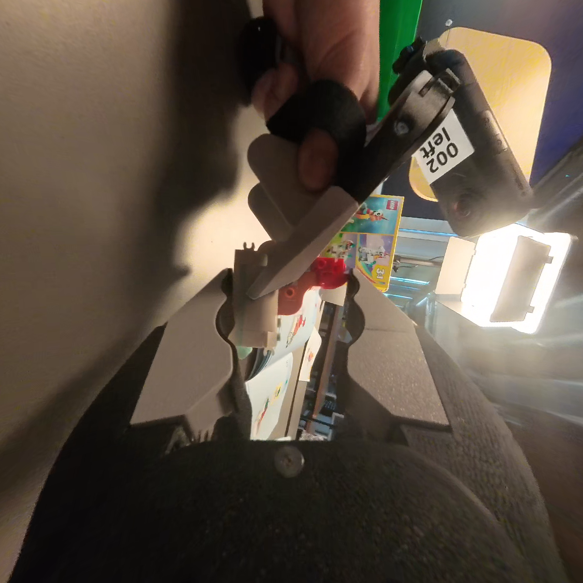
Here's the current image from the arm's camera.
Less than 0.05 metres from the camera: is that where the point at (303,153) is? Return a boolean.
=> False
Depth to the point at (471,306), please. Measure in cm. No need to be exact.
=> Roughly 69 centimetres.
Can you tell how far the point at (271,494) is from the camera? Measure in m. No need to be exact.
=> Roughly 0.05 metres.
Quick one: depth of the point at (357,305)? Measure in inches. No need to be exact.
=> Roughly 4 inches.
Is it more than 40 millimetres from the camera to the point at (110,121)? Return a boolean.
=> True
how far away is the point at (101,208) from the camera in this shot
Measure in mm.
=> Roughly 88 millimetres.
